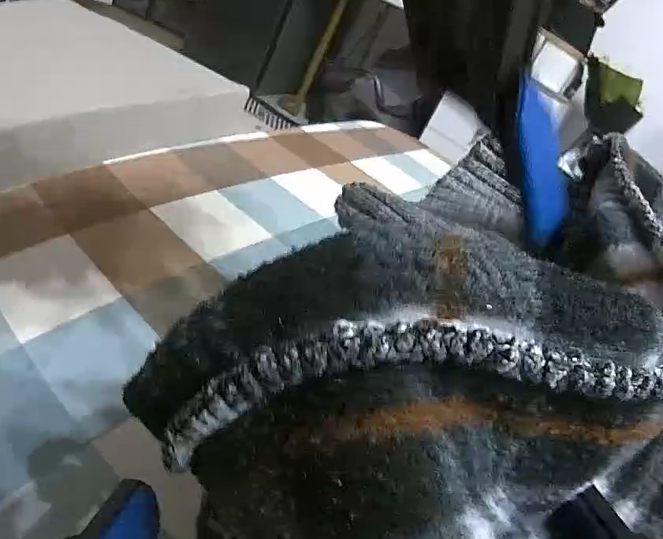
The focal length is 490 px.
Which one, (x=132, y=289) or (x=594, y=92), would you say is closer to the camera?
(x=132, y=289)

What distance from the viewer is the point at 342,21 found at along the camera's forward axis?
66.77 inches

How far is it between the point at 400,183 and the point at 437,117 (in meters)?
1.077

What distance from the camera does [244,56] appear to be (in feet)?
5.832

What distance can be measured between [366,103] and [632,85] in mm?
915

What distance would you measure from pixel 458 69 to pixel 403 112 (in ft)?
5.309

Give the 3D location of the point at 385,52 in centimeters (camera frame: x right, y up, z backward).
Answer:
(21.3, 91.2, -187.7)

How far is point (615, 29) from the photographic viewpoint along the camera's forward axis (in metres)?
1.436

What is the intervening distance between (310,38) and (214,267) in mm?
1715

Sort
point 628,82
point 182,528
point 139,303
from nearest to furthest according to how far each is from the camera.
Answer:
point 182,528
point 139,303
point 628,82

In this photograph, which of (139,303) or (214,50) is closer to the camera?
(139,303)

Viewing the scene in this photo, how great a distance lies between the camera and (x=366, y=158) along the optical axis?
1.852 feet

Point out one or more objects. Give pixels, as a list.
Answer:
- plaid garment (420,428)

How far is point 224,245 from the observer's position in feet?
1.065

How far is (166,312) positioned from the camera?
25.7 cm

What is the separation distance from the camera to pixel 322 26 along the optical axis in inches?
68.68

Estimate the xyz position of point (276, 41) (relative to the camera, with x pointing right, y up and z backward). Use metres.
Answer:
(-0.213, 0.869, -1.690)

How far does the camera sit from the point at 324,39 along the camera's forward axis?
67.76 inches
